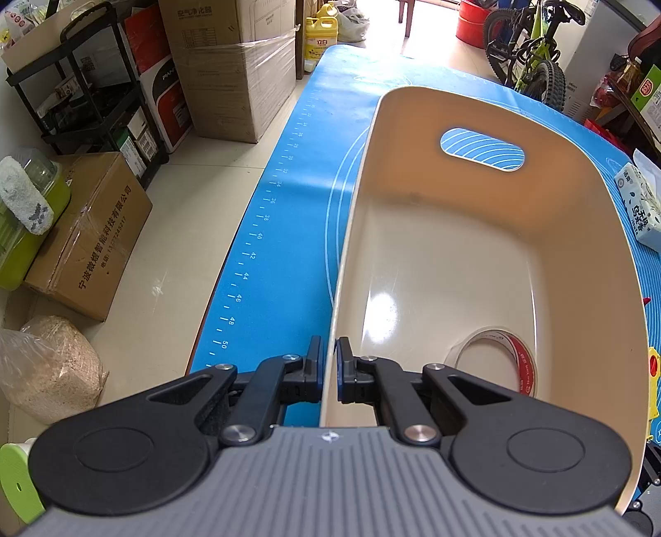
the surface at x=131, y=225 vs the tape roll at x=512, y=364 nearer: the tape roll at x=512, y=364
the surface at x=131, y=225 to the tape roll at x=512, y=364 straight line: 885 millimetres
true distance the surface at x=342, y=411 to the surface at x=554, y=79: 759 millimetres
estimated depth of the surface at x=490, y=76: 1298 millimetres
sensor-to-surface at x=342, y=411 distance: 202 millimetres
